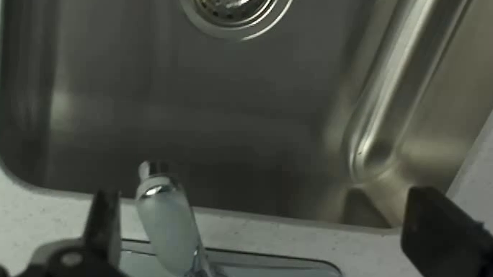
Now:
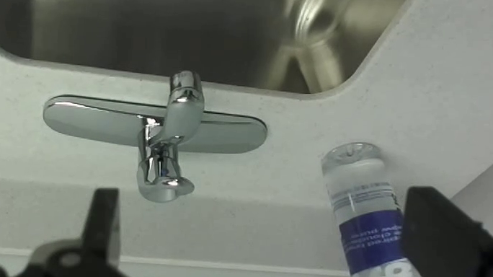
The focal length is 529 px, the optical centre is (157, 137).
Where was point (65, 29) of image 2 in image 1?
[86, 164]
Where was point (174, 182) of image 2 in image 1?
out of view
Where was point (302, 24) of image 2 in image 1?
[356, 157]
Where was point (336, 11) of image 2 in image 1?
[394, 141]
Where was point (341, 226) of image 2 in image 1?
out of view
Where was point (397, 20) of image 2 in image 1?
[492, 123]
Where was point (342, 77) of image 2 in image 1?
hidden
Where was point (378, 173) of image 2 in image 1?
out of view
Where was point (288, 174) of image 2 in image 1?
out of view
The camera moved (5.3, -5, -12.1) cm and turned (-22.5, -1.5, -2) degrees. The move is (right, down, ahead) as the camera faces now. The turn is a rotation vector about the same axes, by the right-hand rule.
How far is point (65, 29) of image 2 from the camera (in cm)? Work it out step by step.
In image 1: (86, 164)
Lens distortion: small
With the camera's turn undone = (86, 164) rotated by (22.5, 1.5, 2) degrees = (99, -53)
Shift in y = -53 - 29 = -82 px
Pixels from centre = -53 - 137 = -190 px
Depth = (focal length * move down - pixels from centre * move ahead) / shift = (529 * (-5) - (-190) * (-12.1)) / (-82) = (-2645 - 2299) / (-82) = -4944 / (-82) = 60.3 cm
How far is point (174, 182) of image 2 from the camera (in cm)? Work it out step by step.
In image 1: out of view, so can't triangulate
Depth by eye ≈ 44.9 cm
